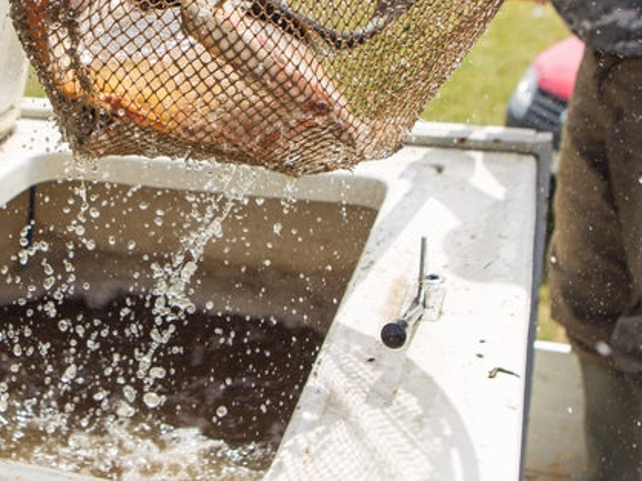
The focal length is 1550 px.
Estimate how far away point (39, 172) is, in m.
2.145
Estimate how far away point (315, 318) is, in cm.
214.0
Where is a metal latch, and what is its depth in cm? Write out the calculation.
Position in the image: (416, 306)
Edge pixels: (393, 348), (427, 243)
Size in pixels = sqrt((427 - 393)**2 + (348 - 243)**2) = 110 px
True size ~ 11.5 cm
Depth = focal length * true size / size in pixels = 1550 * 11.5 / 110 = 162.0 cm
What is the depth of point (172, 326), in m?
2.149
